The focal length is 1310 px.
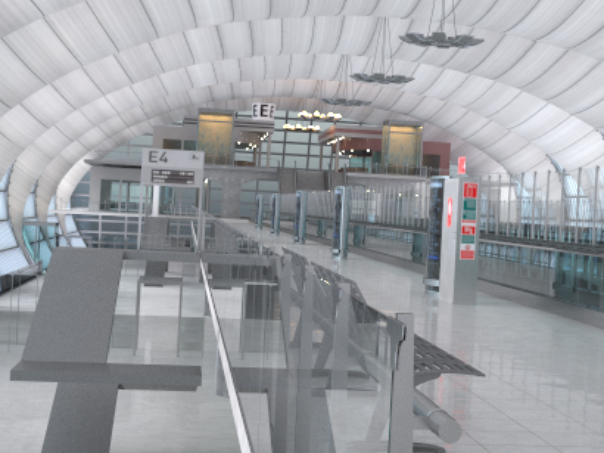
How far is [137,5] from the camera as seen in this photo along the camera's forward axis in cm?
6388

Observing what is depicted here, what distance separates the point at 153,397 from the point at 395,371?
133 ft

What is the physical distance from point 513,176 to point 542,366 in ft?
52.1

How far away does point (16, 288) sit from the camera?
173ft

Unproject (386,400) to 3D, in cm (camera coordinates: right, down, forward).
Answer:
(16, 33, 251)

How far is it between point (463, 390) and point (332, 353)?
6187 millimetres

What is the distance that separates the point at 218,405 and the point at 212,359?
12.1m

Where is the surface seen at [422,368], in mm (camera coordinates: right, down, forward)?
(632, 741, 6841)

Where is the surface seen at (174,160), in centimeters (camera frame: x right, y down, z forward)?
(-325, -171, 3386)

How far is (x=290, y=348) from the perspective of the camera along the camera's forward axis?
474cm

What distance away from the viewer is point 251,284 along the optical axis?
7.74 metres

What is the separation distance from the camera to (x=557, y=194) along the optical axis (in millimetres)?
23444

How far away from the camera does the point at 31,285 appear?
174ft

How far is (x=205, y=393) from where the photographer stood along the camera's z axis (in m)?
43.7

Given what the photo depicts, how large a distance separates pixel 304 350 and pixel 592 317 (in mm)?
12232

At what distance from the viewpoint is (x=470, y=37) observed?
58731 mm

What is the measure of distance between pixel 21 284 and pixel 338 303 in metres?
50.8

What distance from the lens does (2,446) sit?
33.1 metres
